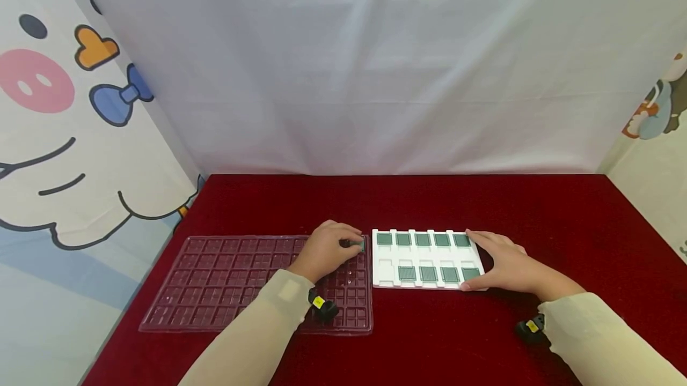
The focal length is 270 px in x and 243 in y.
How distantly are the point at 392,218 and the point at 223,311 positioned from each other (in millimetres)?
372

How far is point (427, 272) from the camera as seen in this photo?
49.8cm

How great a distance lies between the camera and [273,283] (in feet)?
1.321

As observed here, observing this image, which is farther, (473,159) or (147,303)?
(473,159)

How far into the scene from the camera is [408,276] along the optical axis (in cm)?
49.6

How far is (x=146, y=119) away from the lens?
54.5 cm

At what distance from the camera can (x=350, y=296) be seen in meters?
0.484

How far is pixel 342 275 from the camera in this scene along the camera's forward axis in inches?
20.22

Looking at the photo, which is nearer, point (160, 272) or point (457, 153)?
point (160, 272)

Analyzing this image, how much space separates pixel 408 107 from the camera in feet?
1.794

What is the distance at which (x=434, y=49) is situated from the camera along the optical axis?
0.466m

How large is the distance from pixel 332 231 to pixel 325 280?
108 millimetres

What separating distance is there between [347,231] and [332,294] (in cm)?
12.5

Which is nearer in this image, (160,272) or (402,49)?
(402,49)

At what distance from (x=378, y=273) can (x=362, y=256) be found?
0.160ft

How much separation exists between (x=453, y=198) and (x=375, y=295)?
12.12 inches

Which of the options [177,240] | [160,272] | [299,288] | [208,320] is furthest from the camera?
[177,240]

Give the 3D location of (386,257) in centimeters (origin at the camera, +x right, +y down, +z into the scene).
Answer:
(7.3, 13.5, 52.5)

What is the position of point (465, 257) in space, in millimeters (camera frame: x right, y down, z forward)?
(222, 133, 517)

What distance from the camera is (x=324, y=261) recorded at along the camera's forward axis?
17.74 inches

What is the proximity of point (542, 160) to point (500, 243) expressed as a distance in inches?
12.03

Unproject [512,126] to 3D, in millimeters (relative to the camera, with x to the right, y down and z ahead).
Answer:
(345, -157, 574)

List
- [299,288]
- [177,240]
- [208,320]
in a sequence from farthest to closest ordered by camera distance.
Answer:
[177,240] > [208,320] > [299,288]
